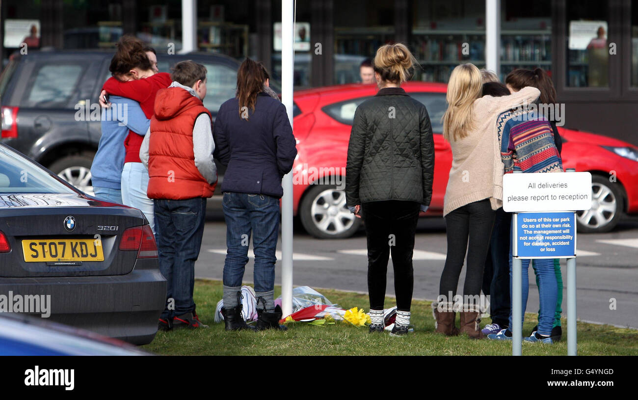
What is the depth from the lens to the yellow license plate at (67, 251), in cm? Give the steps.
Opposite edges: (22, 250), (102, 249)
True size across the line of sight ≈ 38.9 cm
Size in pixels = √((102 - 22)² + (250 - 249)²) = 80 px
Focal length ≈ 1830 px
Depth = focal length × true size / size in pixels = 1830 × 38.9 / 80 = 889.8 cm
